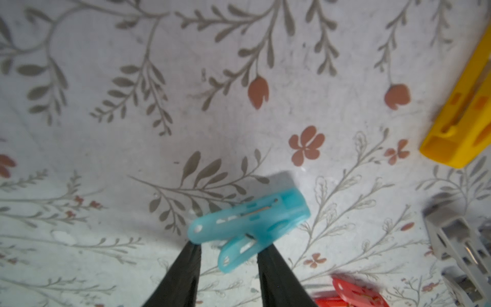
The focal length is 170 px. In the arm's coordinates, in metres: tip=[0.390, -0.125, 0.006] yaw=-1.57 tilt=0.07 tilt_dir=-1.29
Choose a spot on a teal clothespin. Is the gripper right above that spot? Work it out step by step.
Teal clothespin: at (246, 220)
Going straight down, the gripper lands at: (233, 248)
Gap right in the picture: about 0.006 m
Gap up in the picture: about 0.021 m
Picture right, in the arm's axes = (cos(yaw), sin(yaw)) = (cos(-1.57), sin(-1.57)) = (0.001, -1.000)
Picture up, in the arm's axes = (-sin(yaw), cos(yaw)) = (1.000, 0.001)
Move = gap right * picture right + gap up * picture up = 0.006 * (0.001, -1.000) + 0.021 * (1.000, 0.001) = (0.021, -0.006) m
Goal = tip + move = (0.390, -0.125) + (0.021, -0.006) = (0.411, -0.131) m
Length of the move = sqrt(0.021^2 + (-0.006)^2) = 0.022 m
Lined up (within 0.02 m)? 0.022 >= 0.02, so no
